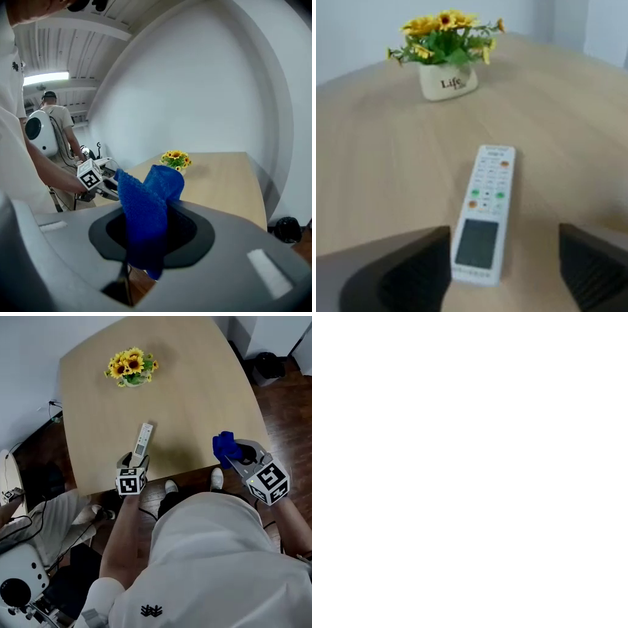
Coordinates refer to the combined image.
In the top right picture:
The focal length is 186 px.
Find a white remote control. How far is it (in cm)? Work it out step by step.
Pixel: (486, 212)
Opposite edges: (460, 211), (508, 218)
Span in the image = sqrt((508 - 460)^2 + (218 - 211)^2) = 49 px
Physical span ≈ 4.7 cm
Depth = focal length * physical span / span in the image = 186 * 4.7 / 49 = 17.8 cm
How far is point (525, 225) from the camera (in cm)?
17.2
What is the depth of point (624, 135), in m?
0.26
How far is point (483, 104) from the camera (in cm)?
35.1
